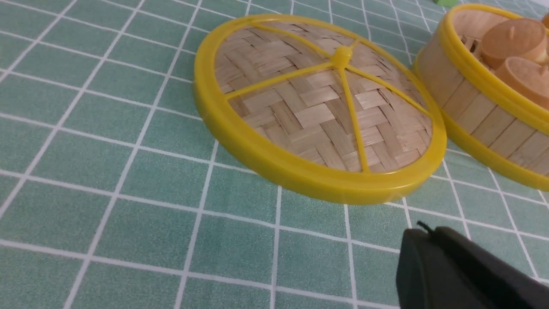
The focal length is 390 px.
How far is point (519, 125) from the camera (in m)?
0.312
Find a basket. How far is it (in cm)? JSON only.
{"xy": [496, 123], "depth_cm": 32.2}
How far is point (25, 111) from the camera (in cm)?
23.3
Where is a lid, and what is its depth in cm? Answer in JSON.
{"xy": [330, 110], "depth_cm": 27.9}
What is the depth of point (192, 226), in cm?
21.5
